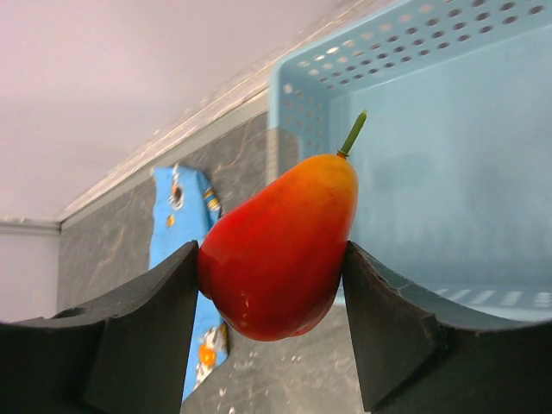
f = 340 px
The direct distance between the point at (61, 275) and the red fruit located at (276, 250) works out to 869 mm.
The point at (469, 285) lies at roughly 252 mm from the camera.
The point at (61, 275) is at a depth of 801 mm.
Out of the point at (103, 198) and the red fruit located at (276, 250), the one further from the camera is the point at (103, 198).
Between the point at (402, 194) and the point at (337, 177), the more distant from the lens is the point at (402, 194).
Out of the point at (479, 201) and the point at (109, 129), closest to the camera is the point at (479, 201).
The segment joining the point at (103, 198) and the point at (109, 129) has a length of 233 mm.
